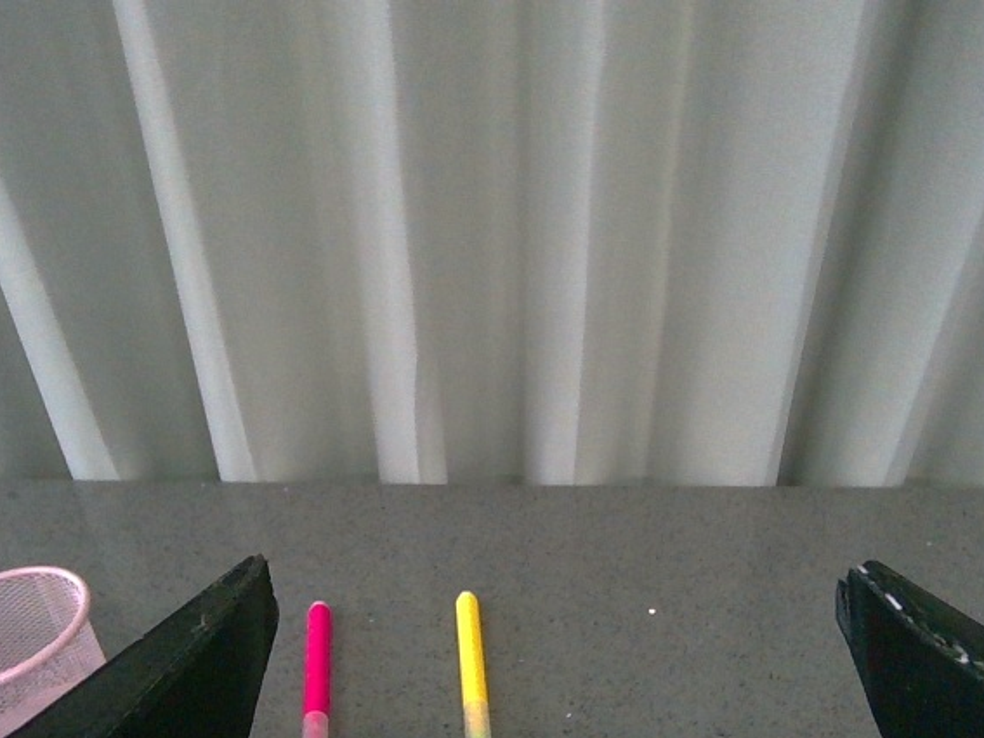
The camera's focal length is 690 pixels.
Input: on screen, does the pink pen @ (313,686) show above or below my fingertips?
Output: below
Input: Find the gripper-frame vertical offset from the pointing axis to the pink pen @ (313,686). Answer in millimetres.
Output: 286 millimetres down
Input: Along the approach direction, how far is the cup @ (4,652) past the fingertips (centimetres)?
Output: 19.7 centimetres
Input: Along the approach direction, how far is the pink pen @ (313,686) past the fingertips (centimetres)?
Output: 21.4 centimetres
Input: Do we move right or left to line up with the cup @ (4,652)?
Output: left
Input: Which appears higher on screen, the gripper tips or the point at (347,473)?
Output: the point at (347,473)
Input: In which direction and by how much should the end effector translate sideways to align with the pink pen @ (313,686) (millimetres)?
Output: 119 millimetres to the left
